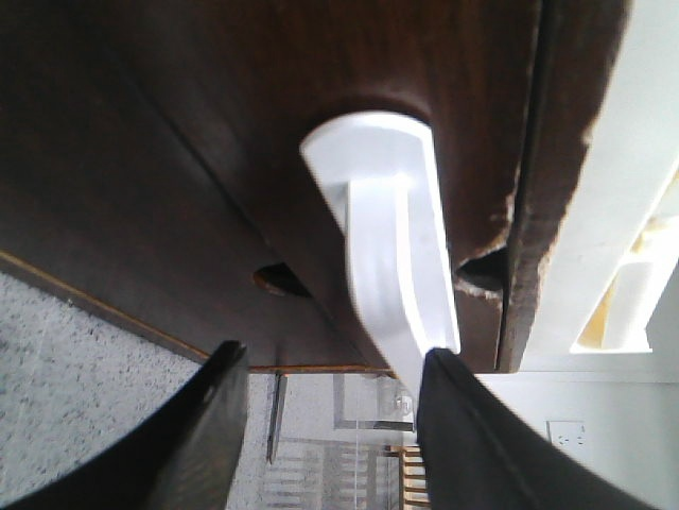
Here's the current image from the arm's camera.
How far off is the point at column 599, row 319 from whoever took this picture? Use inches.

About 10.5 in.

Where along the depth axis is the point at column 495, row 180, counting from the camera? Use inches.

About 5.2 in.

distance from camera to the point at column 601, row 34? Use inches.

About 3.5 in.

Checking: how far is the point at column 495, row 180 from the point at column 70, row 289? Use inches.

About 7.2 in.

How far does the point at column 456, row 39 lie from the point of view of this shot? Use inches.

About 3.6 in.

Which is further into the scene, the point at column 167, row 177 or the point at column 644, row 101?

The point at column 167, row 177.

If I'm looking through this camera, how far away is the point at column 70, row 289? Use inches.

About 8.9 in.

